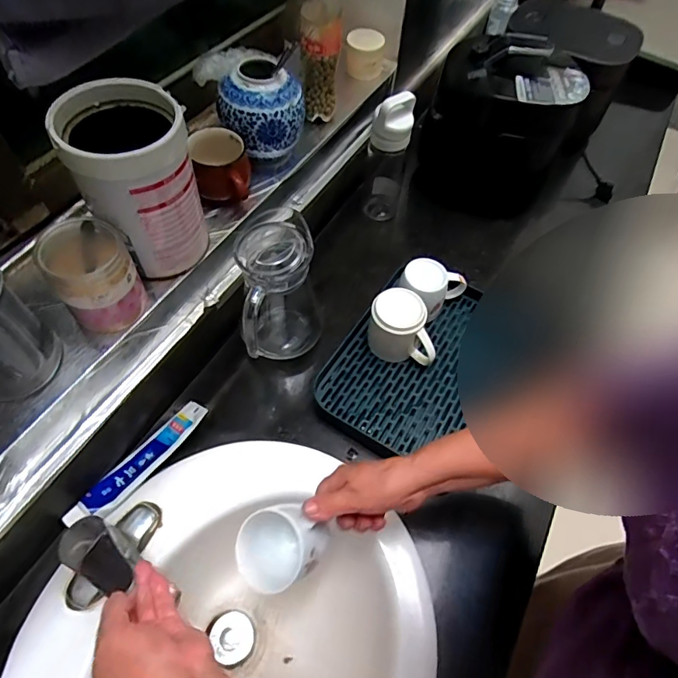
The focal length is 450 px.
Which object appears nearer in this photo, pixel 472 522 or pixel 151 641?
pixel 151 641

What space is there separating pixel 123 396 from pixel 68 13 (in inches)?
16.80

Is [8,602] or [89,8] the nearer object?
[89,8]

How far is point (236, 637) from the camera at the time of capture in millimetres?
610

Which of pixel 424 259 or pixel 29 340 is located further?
pixel 424 259

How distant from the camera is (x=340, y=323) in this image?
2.513 ft

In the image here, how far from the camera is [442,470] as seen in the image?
1.427 feet

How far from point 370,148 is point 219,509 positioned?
620 millimetres

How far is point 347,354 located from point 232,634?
1.379 feet

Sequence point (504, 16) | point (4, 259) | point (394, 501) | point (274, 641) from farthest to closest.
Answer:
point (504, 16), point (274, 641), point (4, 259), point (394, 501)

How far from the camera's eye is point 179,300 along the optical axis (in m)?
0.619

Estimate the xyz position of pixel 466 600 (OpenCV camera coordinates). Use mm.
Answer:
(156, 320, 551)

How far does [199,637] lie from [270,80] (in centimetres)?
64.0

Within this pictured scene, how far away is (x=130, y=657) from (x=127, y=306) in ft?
1.100

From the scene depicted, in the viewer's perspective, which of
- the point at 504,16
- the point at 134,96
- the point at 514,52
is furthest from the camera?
the point at 504,16

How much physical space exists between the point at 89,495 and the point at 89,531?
0.266 ft

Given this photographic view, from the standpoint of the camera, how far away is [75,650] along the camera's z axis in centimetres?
49.1

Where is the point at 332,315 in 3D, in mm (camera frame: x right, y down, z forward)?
(-11, -41, 772)

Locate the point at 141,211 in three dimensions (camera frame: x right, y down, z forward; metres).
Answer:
(-0.211, -0.136, 0.481)

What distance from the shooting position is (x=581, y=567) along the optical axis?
0.553 meters

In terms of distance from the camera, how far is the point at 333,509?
0.434 metres

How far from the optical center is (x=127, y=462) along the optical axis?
606 millimetres

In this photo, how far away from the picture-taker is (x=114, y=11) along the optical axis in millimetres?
260
